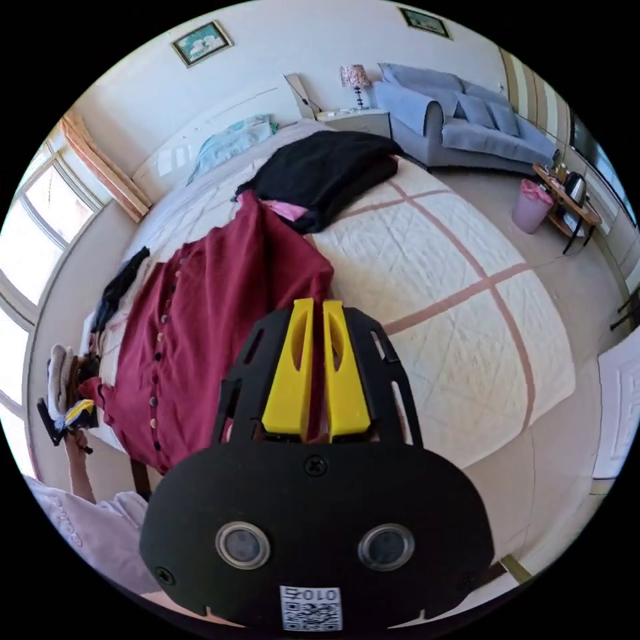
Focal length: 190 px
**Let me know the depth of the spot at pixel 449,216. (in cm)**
21.3 centimetres

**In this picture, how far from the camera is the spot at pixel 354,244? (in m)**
0.239 metres

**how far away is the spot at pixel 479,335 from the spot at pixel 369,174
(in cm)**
30.8 centimetres

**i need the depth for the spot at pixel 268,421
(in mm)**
60 millimetres

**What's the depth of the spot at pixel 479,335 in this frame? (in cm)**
14.6 centimetres

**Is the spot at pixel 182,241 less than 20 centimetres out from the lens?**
nope

